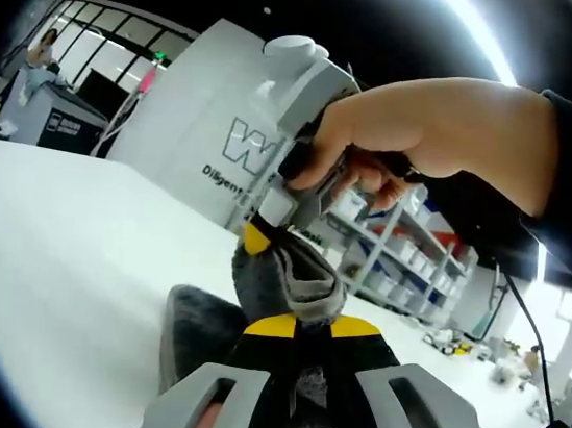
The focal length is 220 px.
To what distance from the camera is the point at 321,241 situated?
2892 millimetres

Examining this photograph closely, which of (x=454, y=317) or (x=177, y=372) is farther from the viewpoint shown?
(x=454, y=317)

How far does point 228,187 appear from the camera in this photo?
2471 millimetres

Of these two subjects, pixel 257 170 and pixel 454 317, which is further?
pixel 454 317

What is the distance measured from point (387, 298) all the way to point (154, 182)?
3.286 m

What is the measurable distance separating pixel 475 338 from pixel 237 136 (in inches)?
124.35

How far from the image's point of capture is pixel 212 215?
2.448 m

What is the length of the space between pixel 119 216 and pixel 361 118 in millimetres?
405

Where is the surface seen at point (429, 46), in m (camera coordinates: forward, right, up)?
(1.238, 1.249, 1.549)

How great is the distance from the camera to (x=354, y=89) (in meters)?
0.132

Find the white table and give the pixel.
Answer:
[64, 258]

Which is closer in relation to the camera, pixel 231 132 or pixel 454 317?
pixel 231 132

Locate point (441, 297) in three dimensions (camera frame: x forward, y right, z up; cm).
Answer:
(360.3, 326.0, -179.4)

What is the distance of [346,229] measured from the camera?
297.2 cm

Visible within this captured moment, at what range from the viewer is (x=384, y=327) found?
690mm

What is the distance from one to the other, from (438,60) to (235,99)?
7.304 ft

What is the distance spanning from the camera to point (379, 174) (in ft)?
0.563

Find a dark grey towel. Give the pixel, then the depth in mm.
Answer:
(205, 327), 183 mm

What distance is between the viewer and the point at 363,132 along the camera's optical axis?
12.5 cm
